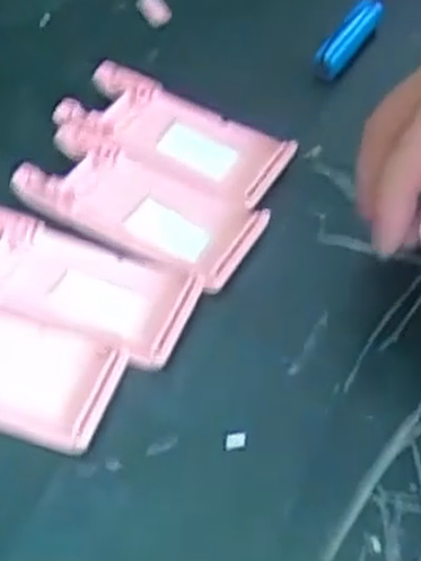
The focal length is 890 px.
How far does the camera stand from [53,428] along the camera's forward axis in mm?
318

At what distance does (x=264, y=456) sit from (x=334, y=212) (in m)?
0.11

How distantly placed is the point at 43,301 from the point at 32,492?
0.08 m

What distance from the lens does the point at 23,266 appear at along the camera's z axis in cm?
36.3

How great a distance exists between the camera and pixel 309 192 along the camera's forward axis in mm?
380

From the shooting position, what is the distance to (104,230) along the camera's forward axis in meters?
0.36

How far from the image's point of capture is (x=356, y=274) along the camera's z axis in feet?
1.15

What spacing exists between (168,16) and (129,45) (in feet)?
0.10

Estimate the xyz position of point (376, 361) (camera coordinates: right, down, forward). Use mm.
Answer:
(61, 29, 330)

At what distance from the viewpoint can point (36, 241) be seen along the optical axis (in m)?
0.37

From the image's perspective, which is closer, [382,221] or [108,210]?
[382,221]

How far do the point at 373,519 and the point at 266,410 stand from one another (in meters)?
0.05

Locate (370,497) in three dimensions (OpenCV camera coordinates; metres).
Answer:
(0.053, 0.071, 0.301)

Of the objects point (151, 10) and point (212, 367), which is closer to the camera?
point (212, 367)

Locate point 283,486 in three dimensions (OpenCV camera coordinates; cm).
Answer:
(2.5, 6.9, 30.8)

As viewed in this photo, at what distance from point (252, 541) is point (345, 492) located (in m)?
0.04

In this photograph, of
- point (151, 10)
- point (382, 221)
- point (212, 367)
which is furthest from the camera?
point (151, 10)

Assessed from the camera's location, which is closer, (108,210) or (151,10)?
(108,210)

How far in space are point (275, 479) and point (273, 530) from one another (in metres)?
0.02

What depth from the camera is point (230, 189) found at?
375 millimetres

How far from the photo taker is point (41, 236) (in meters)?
0.37

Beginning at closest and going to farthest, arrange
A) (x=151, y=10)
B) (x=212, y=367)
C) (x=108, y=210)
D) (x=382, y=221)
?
1. (x=382, y=221)
2. (x=212, y=367)
3. (x=108, y=210)
4. (x=151, y=10)

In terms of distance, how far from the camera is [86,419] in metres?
0.31
